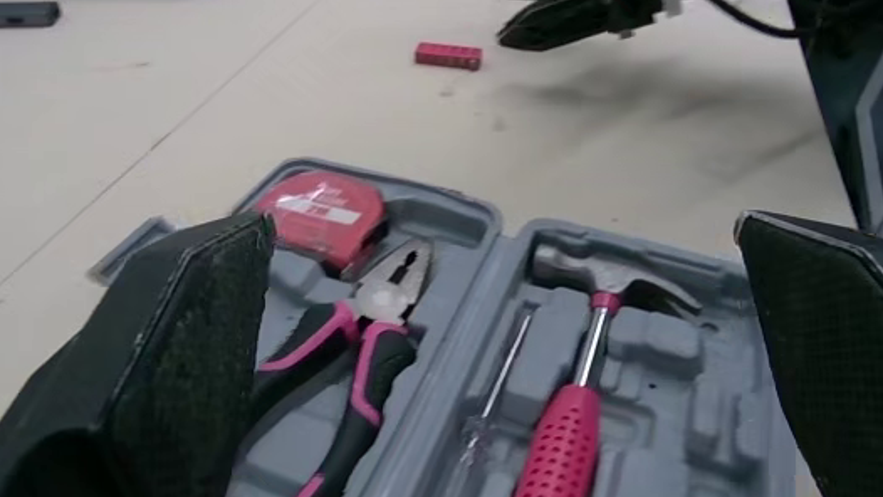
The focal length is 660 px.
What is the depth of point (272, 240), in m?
0.102
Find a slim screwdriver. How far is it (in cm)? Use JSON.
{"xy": [469, 464], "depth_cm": 21.9}
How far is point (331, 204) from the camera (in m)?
0.298
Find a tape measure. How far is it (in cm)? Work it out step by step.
Location: (318, 204)
Opposite edges: (274, 185), (376, 243)
Size in the image = √((376 − 274)² + (243 − 185)²) = 117 px
Actual size ≈ 5.6 cm
Distance = focal length × actual size / size in the image = 660 × 5.6 / 117 = 31.6 cm
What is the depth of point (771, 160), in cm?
39.3
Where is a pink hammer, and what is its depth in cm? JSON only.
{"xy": [563, 455], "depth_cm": 21.3}
